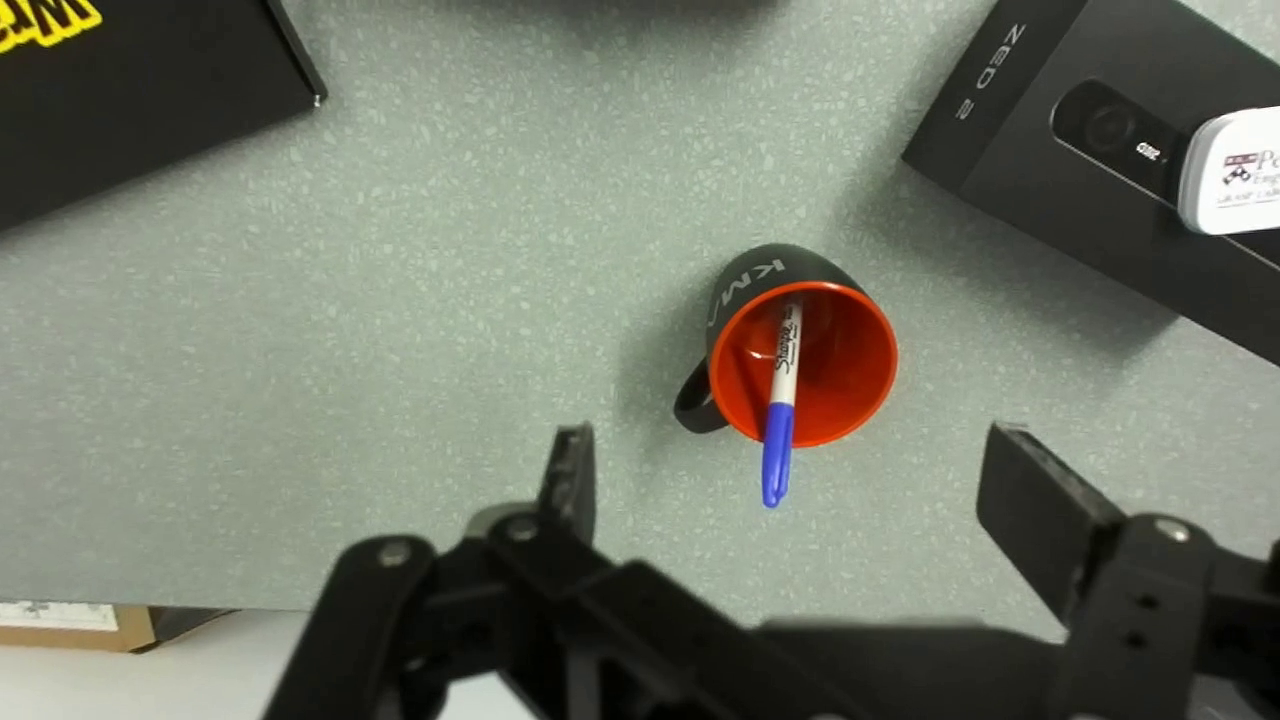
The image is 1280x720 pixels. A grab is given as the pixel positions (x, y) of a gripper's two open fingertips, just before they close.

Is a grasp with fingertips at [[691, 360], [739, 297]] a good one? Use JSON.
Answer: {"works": false, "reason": "finger_hits_object"}

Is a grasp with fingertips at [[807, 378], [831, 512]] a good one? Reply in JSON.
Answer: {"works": false, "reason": "misses"}

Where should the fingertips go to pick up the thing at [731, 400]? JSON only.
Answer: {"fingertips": [[668, 396], [819, 453]]}

